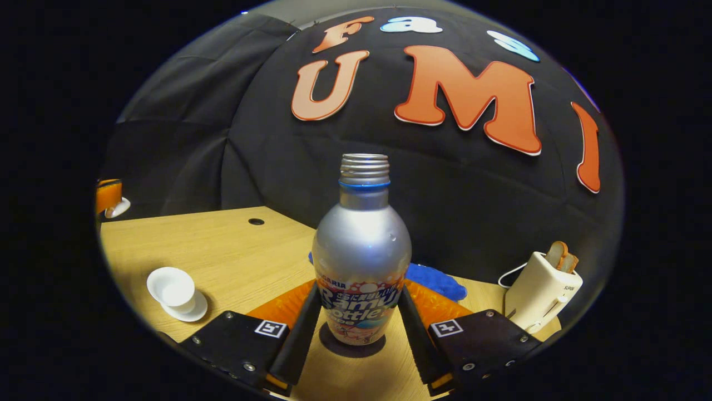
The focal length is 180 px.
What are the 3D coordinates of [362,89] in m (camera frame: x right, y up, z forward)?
(0.013, 0.339, 0.372)

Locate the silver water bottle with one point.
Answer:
(362, 251)

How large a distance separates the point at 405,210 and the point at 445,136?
205 millimetres

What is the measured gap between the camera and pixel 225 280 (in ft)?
0.694

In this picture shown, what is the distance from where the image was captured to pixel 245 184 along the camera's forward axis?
2.037 feet

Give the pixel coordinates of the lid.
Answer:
(117, 208)

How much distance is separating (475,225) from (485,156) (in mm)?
167

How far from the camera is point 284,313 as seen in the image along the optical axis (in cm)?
8.5

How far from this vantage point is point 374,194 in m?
0.089

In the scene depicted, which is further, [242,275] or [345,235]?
[242,275]

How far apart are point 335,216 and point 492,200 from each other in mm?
353

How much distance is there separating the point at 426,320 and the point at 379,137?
1.294 feet

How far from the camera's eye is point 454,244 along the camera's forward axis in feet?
1.168

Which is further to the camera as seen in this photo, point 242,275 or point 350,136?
point 350,136

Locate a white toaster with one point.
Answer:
(543, 289)

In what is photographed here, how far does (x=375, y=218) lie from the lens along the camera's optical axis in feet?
0.300

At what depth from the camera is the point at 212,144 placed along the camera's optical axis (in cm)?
51.1

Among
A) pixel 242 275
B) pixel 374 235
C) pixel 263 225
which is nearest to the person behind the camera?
pixel 374 235

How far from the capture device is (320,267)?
0.095 meters

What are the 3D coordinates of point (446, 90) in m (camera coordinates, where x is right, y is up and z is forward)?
(0.198, 0.289, 0.282)

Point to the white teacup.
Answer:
(172, 287)
